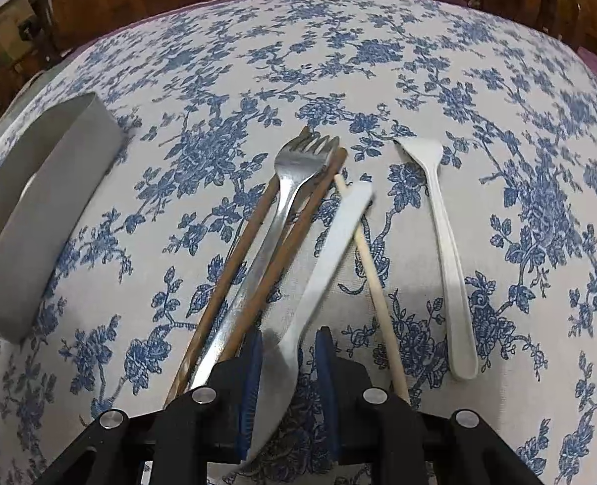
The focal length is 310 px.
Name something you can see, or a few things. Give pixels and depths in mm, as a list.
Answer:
- steel fork (278, 221): 155 mm
- white plastic fork (444, 246): 139 mm
- blue-flowered tabletop (513, 92): 207 mm
- pale wooden chopstick (372, 271): 139 mm
- white plastic spoon (320, 271): 143 mm

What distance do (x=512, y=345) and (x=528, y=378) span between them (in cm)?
1.9

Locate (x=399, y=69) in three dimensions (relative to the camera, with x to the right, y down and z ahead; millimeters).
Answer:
(90, -156, 231)

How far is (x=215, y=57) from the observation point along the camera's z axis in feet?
0.95

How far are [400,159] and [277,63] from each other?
0.548 ft

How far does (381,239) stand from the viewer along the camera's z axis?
0.15 metres

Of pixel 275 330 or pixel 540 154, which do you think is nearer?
pixel 275 330

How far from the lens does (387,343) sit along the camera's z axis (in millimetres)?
122

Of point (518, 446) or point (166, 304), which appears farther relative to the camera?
point (166, 304)

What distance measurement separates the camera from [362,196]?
15.8 centimetres

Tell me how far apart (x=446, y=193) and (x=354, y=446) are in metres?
0.14

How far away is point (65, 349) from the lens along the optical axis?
13.9 cm

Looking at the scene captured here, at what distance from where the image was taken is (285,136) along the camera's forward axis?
197 mm

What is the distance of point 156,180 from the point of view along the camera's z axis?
0.641 ft

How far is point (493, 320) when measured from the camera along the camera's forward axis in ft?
0.39

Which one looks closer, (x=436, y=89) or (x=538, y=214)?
(x=538, y=214)

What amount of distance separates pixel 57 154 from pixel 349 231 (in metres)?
0.20

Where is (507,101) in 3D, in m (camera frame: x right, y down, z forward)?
(0.183, -0.127, 0.200)
